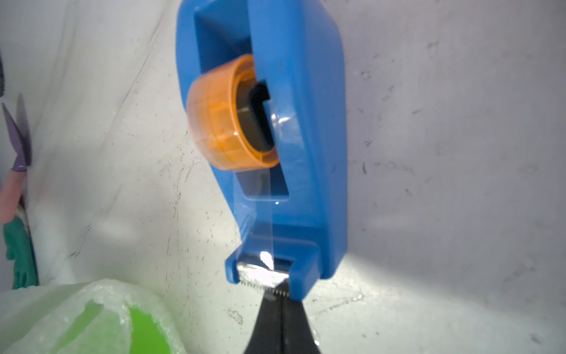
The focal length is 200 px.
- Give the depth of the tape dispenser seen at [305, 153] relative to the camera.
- 3 inches
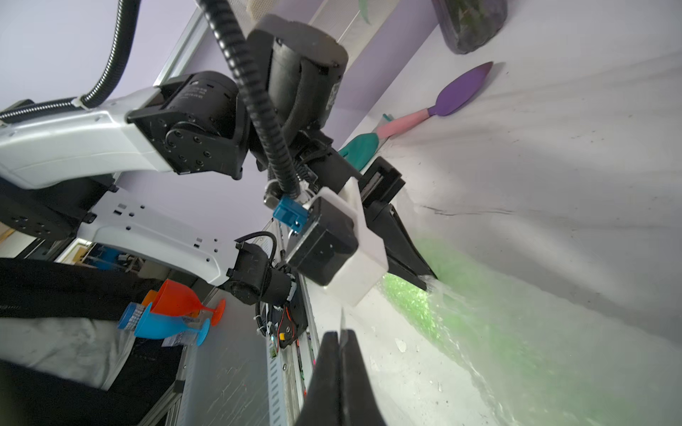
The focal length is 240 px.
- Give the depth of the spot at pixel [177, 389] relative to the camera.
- 26 inches
